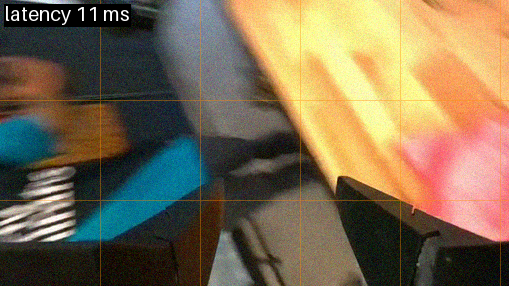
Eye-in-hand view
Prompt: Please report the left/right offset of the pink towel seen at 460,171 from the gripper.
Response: Right by 21.5 centimeters

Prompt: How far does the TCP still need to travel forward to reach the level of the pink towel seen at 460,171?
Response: 16.2 centimeters

